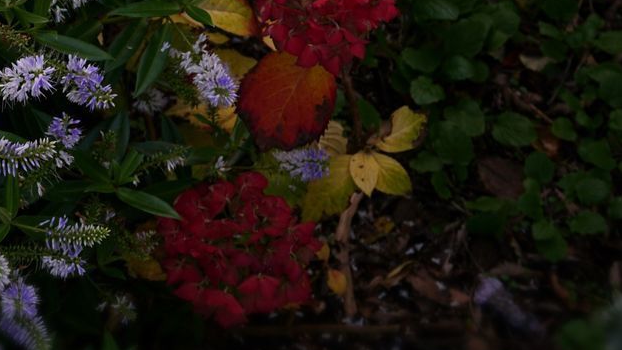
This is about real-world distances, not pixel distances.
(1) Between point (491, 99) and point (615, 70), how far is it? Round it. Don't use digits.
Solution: twelve centimetres
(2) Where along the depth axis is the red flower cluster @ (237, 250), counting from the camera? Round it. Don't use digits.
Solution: one hundred nineteen centimetres
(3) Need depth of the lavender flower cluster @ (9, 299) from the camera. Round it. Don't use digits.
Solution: one hundred nine centimetres
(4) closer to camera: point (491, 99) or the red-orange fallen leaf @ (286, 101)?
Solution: the red-orange fallen leaf @ (286, 101)
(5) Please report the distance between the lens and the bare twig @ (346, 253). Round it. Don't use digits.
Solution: one hundred thirty-four centimetres
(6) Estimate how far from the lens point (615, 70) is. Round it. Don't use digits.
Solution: one hundred forty centimetres
